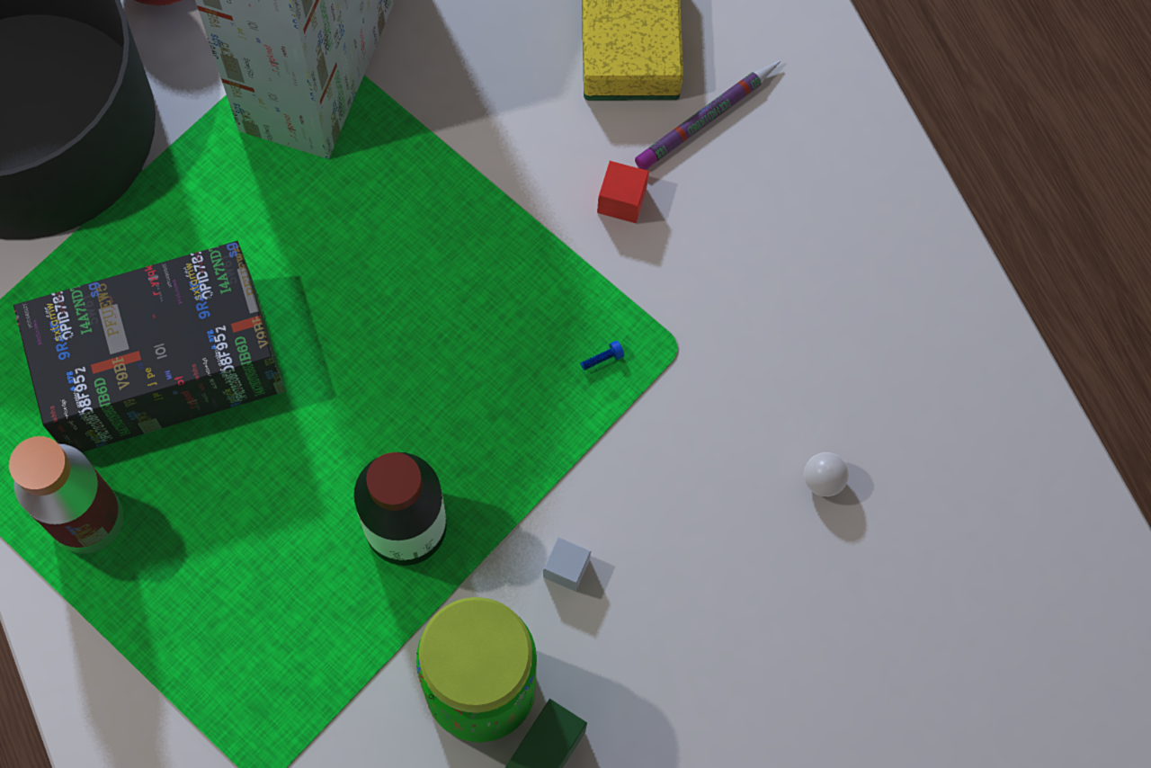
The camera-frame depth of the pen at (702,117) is 1174 mm.
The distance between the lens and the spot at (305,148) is 1163 mm.
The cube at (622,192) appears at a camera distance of 1137 mm.
